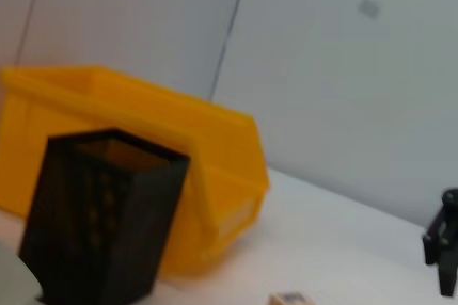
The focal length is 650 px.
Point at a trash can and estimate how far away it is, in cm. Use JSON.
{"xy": [141, 144], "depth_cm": 50.8}
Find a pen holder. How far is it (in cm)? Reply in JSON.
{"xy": [103, 235], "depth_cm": 43.3}
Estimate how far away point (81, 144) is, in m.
0.487
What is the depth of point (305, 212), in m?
0.825
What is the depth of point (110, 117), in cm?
53.7
